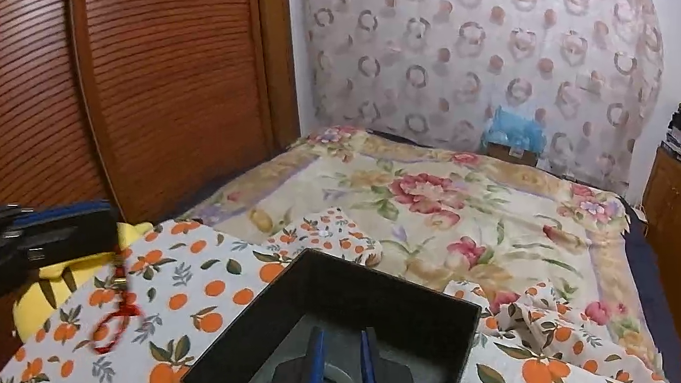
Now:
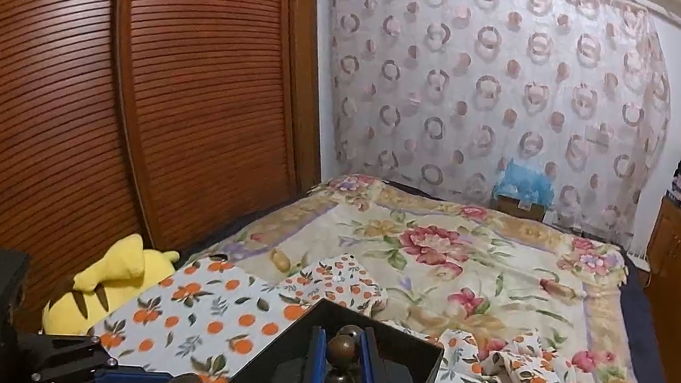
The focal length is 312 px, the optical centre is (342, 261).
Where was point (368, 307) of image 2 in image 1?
[361, 261]
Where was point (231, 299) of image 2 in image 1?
[196, 264]
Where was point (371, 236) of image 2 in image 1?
[358, 187]
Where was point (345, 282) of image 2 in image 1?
[333, 237]
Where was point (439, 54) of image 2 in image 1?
[418, 2]
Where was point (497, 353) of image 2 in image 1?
[512, 305]
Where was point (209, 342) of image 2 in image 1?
[170, 321]
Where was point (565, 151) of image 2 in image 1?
[556, 98]
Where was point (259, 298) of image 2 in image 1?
[229, 260]
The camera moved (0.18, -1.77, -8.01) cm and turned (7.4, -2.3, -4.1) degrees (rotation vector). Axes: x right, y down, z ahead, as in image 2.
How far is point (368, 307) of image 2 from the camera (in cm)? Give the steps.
Match in image 1: (361, 261)
Lens distortion: small
Without the rotation = (361, 261) rotated by (-7.4, 2.3, 4.1) degrees = (372, 303)
Parallax in x = 372 - 368 = 4 px, too small to triangulate
Estimated depth ~ 69.2 cm
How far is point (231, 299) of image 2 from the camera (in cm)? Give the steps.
Match in image 1: (196, 264)
Lens distortion: too large to triangulate
Estimated depth ~ 39.0 cm
